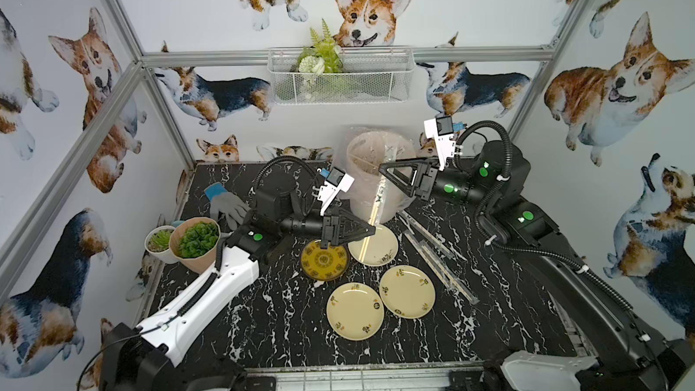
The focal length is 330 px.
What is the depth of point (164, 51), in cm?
94.4
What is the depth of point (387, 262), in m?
0.961
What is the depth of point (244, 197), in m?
1.140
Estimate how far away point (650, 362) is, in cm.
38.9
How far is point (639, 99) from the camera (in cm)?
72.8
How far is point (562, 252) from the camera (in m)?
0.466
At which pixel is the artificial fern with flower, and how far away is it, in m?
(321, 69), 0.830 m
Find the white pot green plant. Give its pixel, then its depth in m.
(157, 238), 0.909 m
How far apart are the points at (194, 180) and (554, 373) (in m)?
1.153
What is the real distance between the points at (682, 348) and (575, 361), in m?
0.155
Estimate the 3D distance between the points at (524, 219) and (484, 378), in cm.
41.0
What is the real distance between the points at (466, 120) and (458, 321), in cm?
65.7
